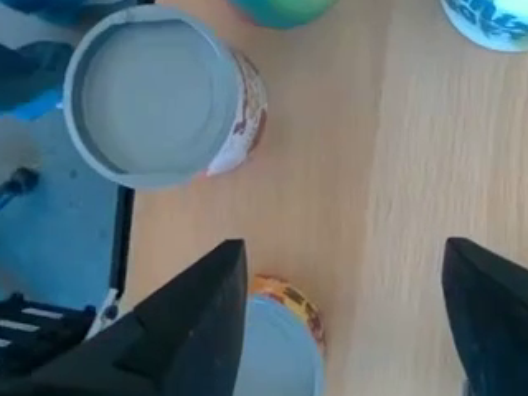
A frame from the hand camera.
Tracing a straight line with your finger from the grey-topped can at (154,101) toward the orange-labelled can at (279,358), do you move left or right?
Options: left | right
right
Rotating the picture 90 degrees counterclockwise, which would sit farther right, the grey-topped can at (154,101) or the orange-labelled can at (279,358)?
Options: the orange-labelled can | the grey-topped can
the orange-labelled can
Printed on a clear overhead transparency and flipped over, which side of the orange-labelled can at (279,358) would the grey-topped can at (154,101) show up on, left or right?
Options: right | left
right
